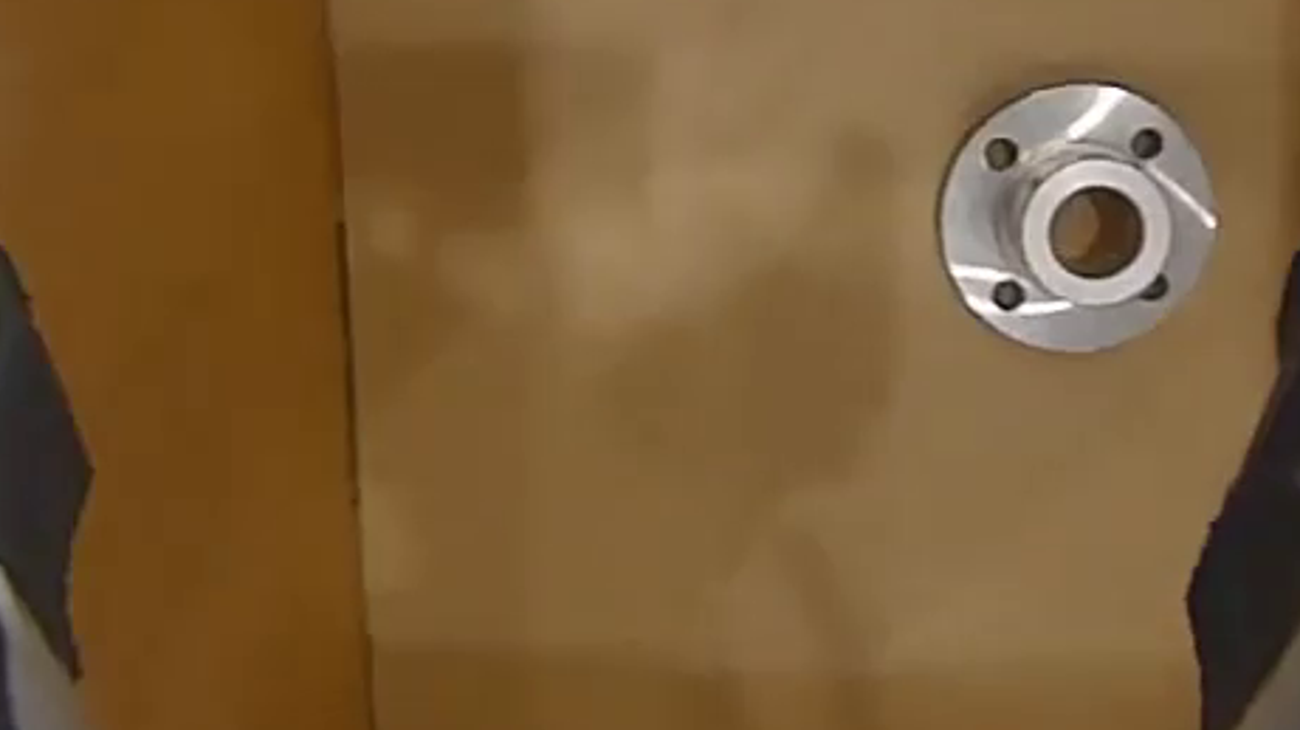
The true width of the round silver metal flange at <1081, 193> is 5.6 cm.
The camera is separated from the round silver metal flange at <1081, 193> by 28.1 cm.
